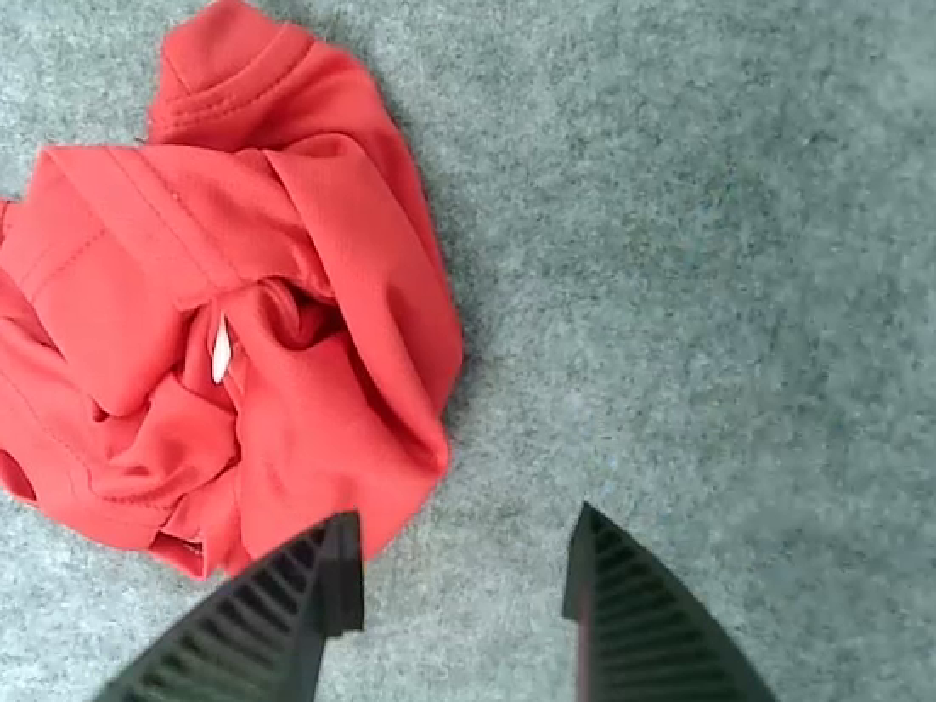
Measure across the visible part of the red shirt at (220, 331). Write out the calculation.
True size: about 15.9 cm
Opposite edges: (11, 489), (418, 183)
Apparent size = sqrt((418 - 11)^2 + (489 - 183)^2) = 509 px
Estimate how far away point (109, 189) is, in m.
0.177
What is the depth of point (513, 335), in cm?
24.4
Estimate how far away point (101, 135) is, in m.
0.243
